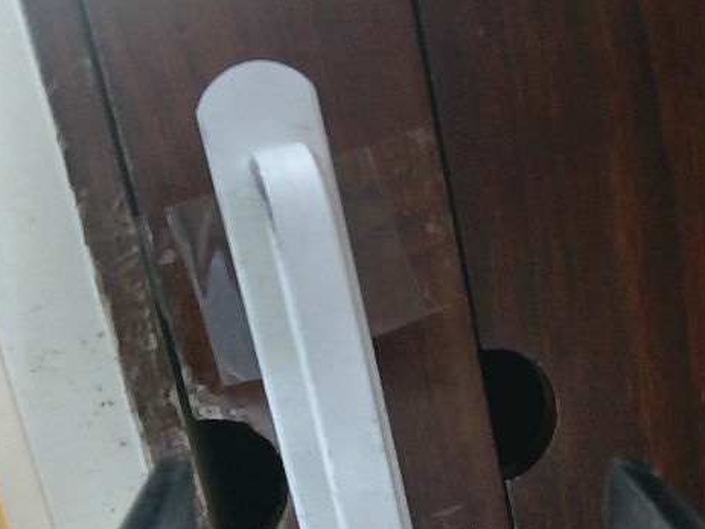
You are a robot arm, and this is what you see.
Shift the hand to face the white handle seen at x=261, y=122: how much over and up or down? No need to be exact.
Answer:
0.03 m left and 0.07 m up
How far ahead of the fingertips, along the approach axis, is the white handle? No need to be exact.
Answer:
0.02 m
